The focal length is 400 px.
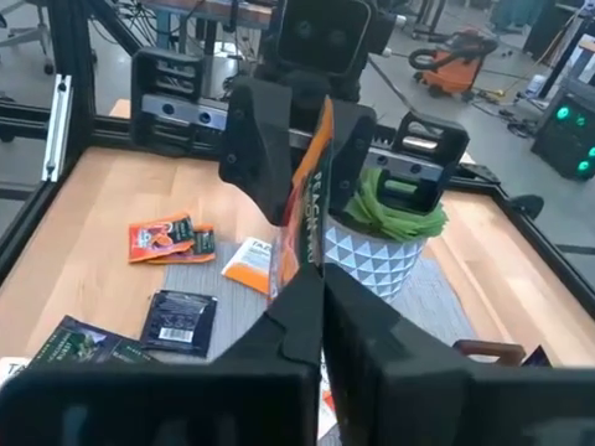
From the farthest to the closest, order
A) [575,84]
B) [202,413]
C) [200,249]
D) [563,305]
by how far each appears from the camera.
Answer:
[575,84] > [563,305] > [200,249] > [202,413]

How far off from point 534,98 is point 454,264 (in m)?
4.408

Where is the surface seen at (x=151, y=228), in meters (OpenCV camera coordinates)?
(-0.180, 0.007, 0.489)

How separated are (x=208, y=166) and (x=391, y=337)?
0.608 m

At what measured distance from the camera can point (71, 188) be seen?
524mm

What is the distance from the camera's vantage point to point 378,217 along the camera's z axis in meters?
0.363

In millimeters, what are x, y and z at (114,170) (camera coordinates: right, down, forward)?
(-269, -77, 578)

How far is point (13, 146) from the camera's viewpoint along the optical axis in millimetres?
1802

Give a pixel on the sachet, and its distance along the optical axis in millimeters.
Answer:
(315, 203), 121 millimeters

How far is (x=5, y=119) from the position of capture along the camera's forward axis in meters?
0.583

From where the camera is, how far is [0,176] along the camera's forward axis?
5.332 ft

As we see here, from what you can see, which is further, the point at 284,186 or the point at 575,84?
the point at 575,84

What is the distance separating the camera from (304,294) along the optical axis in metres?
0.086

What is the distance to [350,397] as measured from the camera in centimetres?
7.9

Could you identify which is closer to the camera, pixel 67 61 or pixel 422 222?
pixel 422 222

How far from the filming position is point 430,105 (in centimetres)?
369.1

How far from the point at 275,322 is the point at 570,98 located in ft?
12.751

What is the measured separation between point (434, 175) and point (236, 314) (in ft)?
0.878
